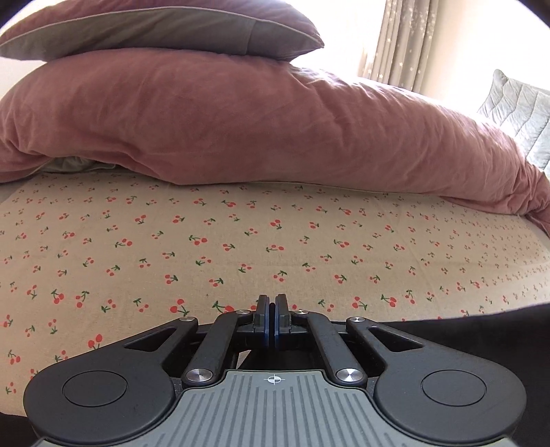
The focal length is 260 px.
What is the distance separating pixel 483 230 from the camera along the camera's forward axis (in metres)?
0.40

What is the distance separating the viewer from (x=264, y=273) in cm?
22.8

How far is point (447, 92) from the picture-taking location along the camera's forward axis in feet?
5.07

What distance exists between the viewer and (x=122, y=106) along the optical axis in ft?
0.78

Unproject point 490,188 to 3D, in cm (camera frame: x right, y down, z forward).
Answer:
(49.1, -11.2, 42.9)

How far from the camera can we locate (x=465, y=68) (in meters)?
1.26

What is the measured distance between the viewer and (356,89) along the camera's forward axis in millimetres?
310

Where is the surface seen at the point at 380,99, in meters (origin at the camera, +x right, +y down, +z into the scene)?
(0.153, -0.201, 0.315)

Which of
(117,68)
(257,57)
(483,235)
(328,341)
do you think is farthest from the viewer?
(483,235)

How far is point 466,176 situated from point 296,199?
35.1 cm

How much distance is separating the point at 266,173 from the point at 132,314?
22.5cm

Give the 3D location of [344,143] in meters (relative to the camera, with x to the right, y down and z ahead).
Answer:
(0.087, -0.119, 0.301)

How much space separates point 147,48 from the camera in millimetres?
279

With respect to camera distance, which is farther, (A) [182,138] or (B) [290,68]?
(B) [290,68]

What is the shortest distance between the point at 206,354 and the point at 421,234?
1.128ft

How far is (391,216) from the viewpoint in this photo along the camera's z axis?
1.149 ft

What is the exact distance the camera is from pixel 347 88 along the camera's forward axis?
1.005 feet

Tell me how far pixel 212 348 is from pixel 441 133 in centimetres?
45.3

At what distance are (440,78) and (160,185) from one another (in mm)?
2423

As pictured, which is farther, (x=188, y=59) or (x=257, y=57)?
(x=257, y=57)

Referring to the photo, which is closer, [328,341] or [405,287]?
[328,341]

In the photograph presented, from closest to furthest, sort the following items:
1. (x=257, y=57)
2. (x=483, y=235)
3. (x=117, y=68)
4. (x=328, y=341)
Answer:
(x=328, y=341), (x=117, y=68), (x=257, y=57), (x=483, y=235)

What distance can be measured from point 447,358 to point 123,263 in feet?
0.79
